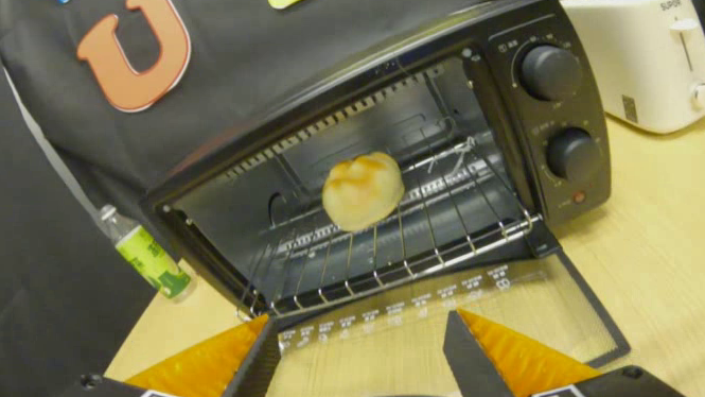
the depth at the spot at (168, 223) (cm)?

25.0 cm

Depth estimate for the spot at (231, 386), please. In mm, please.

87 mm

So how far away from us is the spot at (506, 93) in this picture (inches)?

7.1 in

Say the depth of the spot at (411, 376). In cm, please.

20.6 cm

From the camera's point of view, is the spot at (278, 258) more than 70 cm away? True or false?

false

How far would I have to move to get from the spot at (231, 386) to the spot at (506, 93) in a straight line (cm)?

20.8 cm

